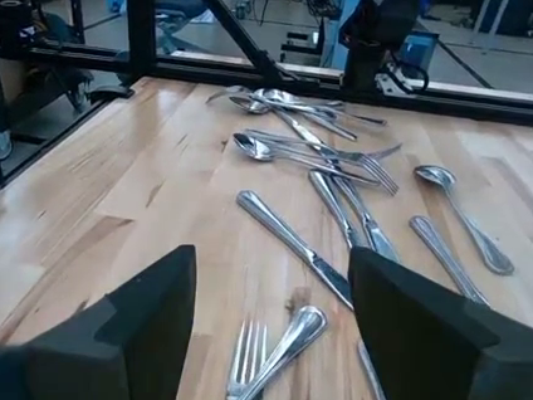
Rotate this picture by 180°. Which side is the slim handle near [321, 181] on relative to the utensil handle near [421, 225], left or right? right
What sign is the utensil handle near [421, 225]'s horizontal offset from centre if leftward counts as positive, negative or positive? negative
Is the claim 'the fork near [252, 342] is nearer the camera than the slim handle near [321, 181]' false? no
